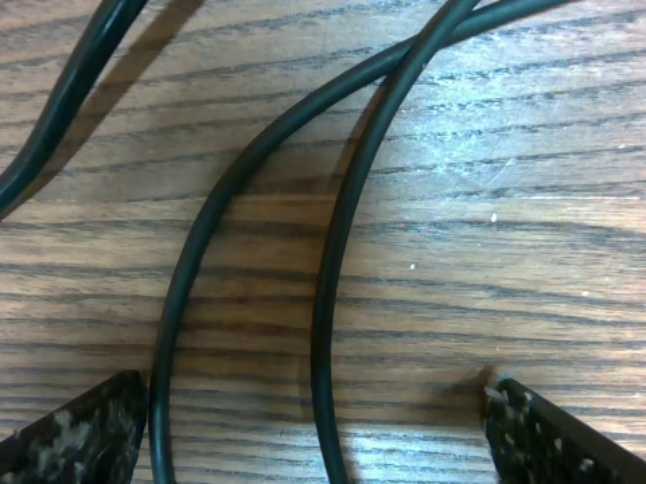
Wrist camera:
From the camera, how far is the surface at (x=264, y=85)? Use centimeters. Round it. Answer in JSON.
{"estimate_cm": 9}
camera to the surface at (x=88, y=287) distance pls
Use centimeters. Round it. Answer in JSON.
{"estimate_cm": 9}
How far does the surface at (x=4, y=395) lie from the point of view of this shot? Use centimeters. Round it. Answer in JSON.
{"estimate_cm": 10}
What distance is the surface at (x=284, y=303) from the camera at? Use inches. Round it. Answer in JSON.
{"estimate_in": 4}
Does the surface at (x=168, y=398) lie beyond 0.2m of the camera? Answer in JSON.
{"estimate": false}
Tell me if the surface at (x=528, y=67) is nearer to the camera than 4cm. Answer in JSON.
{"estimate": false}
